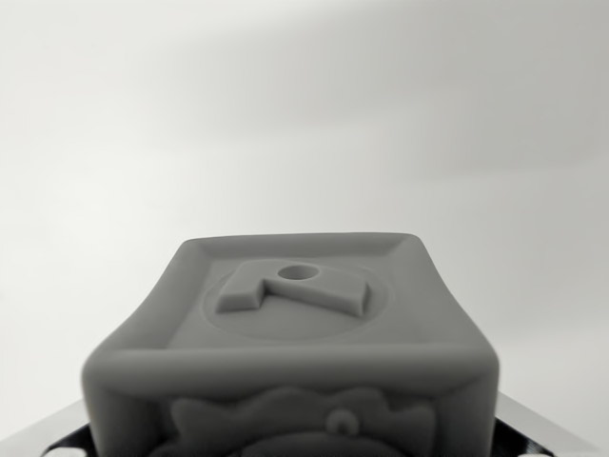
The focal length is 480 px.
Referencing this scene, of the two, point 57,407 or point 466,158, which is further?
point 57,407

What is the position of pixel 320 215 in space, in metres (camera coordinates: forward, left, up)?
(0.248, -0.004, 0.007)

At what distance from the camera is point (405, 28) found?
22.4 cm

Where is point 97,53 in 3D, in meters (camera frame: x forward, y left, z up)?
(0.228, 0.101, 0.083)

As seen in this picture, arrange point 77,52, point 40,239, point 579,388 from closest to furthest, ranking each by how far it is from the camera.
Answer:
1. point 77,52
2. point 40,239
3. point 579,388

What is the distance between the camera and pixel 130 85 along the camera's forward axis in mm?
231

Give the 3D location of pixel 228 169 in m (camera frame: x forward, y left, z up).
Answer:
(0.242, 0.042, 0.030)

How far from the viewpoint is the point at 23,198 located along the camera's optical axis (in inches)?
9.72

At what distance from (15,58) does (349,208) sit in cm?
17.5

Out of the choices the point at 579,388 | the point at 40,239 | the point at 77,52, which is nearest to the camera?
the point at 77,52

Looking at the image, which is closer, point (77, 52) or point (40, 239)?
point (77, 52)

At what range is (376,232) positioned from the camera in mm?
243

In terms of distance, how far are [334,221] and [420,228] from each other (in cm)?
4.5

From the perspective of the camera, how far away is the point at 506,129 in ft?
0.775

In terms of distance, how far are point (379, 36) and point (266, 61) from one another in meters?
0.054

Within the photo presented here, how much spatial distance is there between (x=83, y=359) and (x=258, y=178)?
143mm

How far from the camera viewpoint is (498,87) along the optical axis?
0.758 ft

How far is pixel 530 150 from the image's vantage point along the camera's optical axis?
0.239 m

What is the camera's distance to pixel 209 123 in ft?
0.774

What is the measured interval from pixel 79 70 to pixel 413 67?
0.158 m

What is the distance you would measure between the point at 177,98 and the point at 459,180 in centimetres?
14.4

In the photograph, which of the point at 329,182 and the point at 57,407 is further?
the point at 57,407

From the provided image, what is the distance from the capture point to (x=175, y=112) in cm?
23.5
